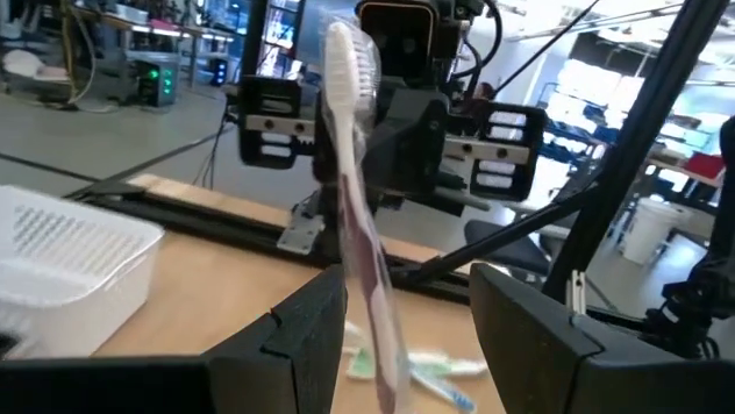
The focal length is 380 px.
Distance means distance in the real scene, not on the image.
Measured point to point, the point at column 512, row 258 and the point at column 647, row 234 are 283 cm apart.
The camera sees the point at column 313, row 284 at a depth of 9 cm.
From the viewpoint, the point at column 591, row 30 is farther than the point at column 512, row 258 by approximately 202 cm.
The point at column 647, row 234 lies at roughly 381 cm from the camera.
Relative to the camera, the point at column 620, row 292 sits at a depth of 304 cm.
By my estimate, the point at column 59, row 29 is 362 cm from the camera.
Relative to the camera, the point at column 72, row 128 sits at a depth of 313 cm.
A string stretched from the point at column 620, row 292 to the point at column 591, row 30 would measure 275 cm.
